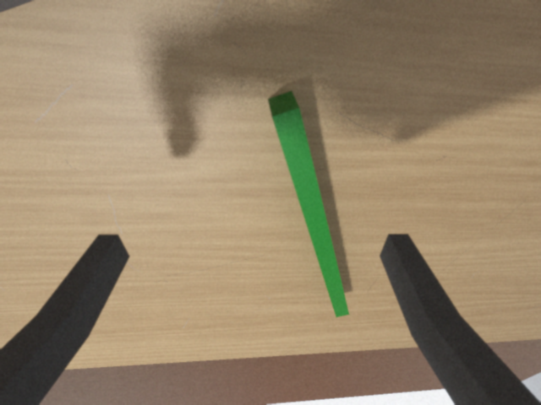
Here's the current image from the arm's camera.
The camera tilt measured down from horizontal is 49°.
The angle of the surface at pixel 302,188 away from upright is 90°.
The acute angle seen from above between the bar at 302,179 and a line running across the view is 73°.
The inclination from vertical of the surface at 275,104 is 0°.
